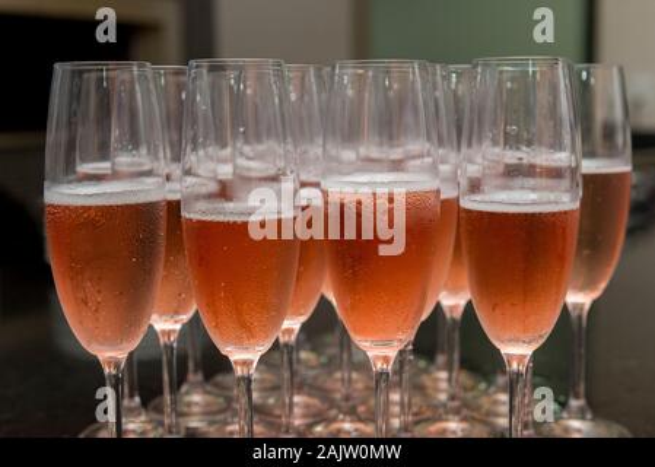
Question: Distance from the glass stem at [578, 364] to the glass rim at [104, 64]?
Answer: 347 mm

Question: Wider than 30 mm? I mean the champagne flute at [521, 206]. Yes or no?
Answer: Yes

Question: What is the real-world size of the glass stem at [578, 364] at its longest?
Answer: 69 mm

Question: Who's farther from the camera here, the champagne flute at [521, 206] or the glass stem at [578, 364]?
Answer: The glass stem

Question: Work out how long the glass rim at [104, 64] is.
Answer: 49 mm

